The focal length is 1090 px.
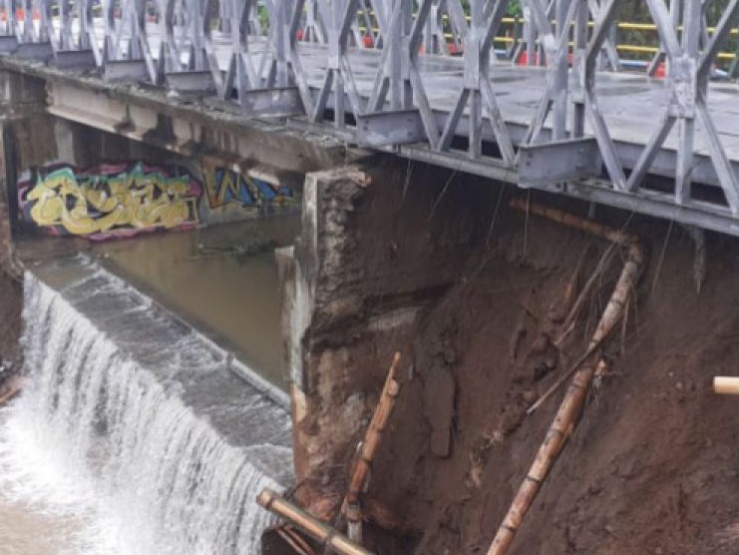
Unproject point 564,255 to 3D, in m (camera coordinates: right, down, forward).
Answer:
(1.92, -0.22, 10.70)

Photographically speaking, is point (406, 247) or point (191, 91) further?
point (191, 91)

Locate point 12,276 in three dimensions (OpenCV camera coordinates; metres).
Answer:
(-7.29, -0.03, 22.09)

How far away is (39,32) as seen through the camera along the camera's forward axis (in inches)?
764

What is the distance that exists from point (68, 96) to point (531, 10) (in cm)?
1351

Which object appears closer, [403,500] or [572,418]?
[572,418]

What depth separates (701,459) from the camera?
27.6ft

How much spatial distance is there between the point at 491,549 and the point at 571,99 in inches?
145

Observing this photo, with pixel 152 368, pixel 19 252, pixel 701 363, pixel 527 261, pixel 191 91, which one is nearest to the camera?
pixel 701 363

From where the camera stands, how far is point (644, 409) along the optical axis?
9.07 m

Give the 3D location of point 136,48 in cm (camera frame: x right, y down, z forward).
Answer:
(-335, -328, 1555)

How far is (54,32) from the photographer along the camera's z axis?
17.5 metres

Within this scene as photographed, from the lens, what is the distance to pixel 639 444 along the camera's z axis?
891cm

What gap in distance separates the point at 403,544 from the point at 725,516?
4.67 metres

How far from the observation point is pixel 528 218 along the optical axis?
11.1m

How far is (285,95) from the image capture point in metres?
12.0

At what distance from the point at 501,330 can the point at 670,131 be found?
12.1ft

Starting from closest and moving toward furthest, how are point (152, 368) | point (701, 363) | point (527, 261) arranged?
point (701, 363)
point (527, 261)
point (152, 368)

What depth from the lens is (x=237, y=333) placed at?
1838cm

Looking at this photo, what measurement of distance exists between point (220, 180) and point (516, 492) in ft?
50.5

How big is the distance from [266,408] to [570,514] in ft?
22.5

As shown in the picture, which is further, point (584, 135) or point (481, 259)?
point (481, 259)

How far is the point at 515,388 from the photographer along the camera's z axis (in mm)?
10939
